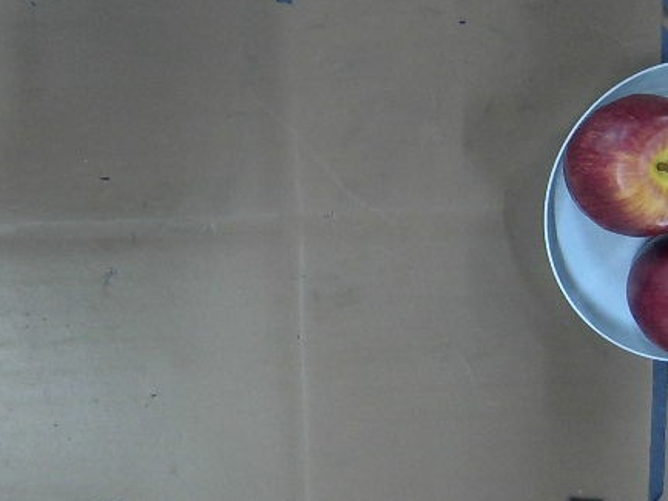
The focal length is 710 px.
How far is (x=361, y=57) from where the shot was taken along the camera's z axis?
0.44 metres

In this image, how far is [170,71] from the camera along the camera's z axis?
43.0cm

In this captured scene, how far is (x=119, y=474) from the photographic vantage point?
0.45 metres

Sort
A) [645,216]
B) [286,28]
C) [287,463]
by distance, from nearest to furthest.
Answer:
1. [645,216]
2. [286,28]
3. [287,463]

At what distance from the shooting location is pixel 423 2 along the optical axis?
0.43 meters

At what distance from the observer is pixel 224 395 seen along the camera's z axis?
0.45 m

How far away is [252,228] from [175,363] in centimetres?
9.9

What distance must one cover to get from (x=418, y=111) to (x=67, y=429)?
30.0 cm

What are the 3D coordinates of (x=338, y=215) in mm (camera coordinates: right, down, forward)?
(3, -22, 446)

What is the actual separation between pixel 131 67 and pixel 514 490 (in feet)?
1.19

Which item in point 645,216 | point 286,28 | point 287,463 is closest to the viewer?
point 645,216

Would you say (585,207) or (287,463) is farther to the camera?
(287,463)

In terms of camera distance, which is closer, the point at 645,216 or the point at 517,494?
the point at 645,216

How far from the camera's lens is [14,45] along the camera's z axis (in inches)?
16.62

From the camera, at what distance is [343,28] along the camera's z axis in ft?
1.42

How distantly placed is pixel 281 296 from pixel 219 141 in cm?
10.4

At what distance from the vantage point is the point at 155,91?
43.0 centimetres

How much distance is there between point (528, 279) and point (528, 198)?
0.05 meters

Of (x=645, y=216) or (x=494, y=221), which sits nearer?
(x=645, y=216)

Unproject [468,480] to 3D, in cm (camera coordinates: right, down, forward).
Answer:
(8.7, 15.0, 46.9)

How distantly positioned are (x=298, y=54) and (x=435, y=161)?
0.11 meters

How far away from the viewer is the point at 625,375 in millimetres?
468

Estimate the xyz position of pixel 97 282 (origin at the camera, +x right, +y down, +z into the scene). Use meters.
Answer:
(-0.148, 0.020, 0.440)
